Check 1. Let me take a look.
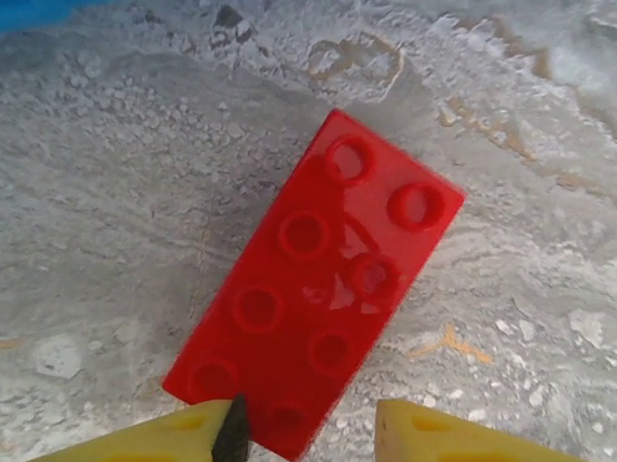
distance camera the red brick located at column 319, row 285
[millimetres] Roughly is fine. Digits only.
91
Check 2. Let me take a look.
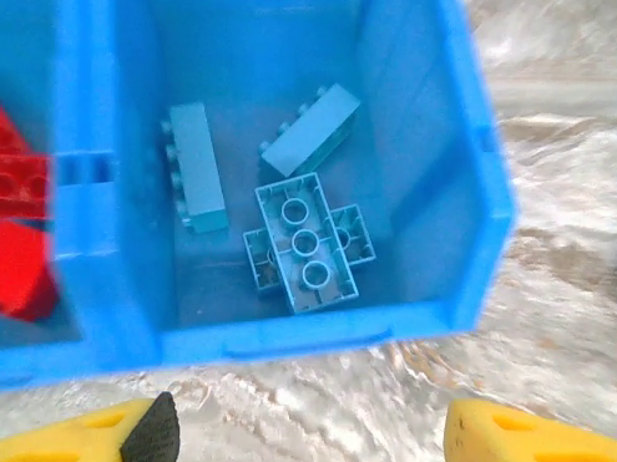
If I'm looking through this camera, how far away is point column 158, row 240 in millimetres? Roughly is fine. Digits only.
228
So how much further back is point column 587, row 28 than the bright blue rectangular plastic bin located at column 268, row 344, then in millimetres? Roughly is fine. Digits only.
143
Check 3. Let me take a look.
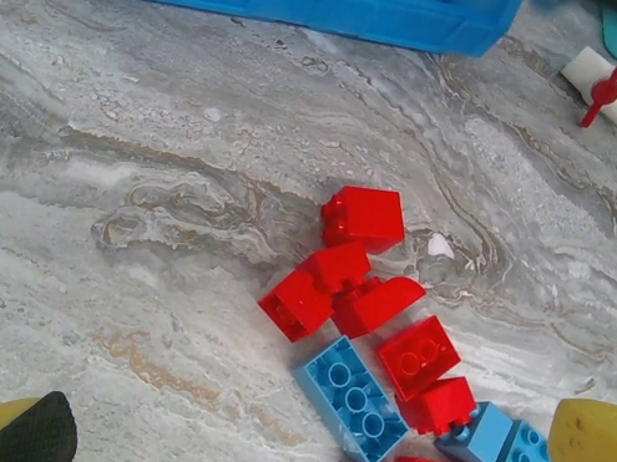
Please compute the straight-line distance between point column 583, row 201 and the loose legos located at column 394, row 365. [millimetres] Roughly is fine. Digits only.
258
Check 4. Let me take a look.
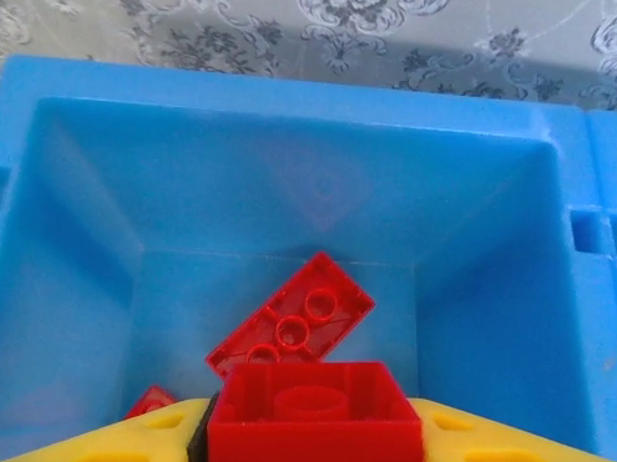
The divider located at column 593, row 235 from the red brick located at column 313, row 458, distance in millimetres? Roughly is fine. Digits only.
95
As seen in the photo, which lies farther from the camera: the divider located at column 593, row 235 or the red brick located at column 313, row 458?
divider
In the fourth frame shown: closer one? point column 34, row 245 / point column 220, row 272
point column 34, row 245
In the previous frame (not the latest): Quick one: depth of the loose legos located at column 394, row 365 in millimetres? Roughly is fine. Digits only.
280
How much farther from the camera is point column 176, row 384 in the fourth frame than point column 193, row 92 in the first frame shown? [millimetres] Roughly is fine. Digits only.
88
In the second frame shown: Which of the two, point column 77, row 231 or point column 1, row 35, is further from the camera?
point column 1, row 35
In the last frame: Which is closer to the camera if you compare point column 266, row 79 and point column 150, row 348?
point column 266, row 79
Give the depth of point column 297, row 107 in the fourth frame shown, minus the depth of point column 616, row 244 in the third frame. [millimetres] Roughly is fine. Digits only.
-296
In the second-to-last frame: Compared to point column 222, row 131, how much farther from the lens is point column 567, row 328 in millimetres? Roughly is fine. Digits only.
51
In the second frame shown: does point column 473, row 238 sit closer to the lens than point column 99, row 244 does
No
